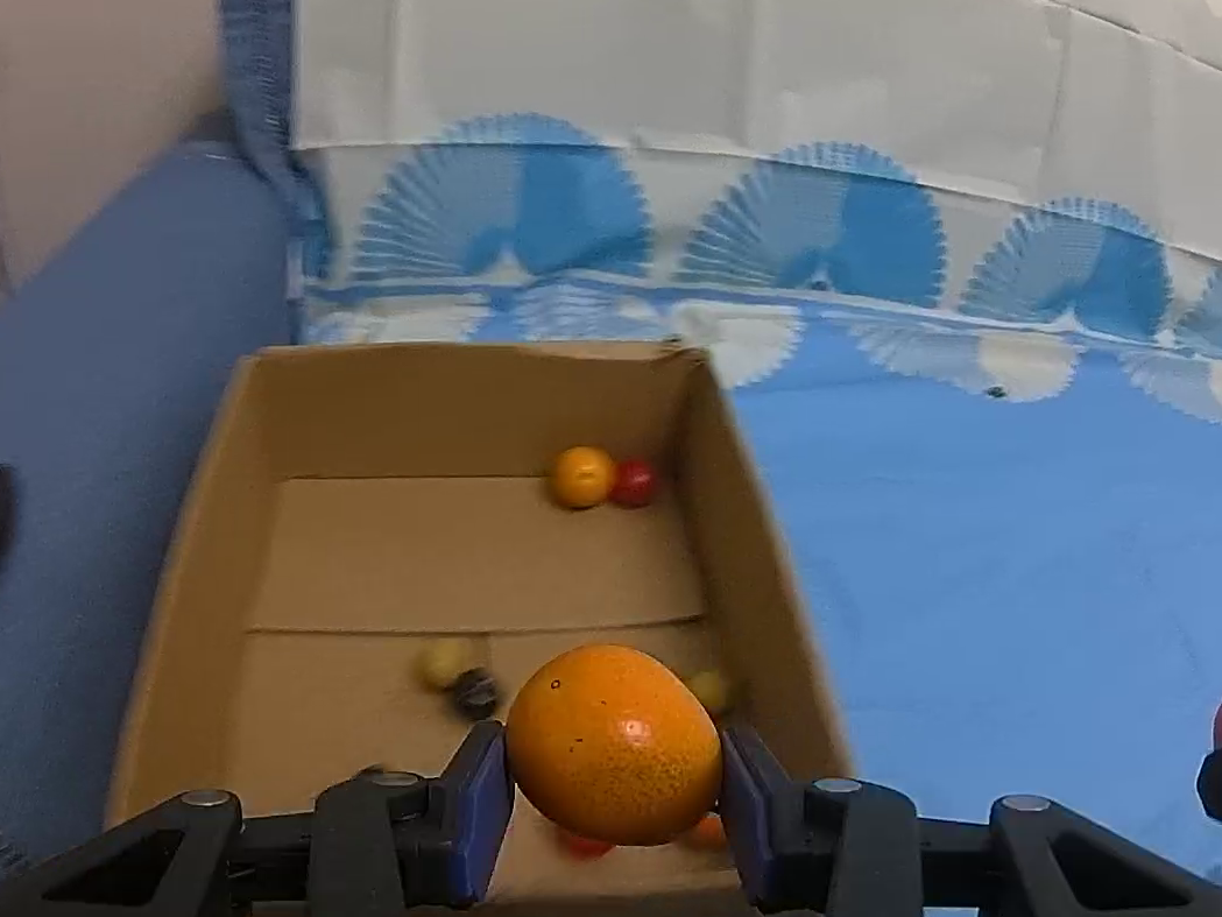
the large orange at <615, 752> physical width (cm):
3.6
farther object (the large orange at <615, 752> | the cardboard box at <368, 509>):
cardboard box
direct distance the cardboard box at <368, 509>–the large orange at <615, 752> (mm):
443
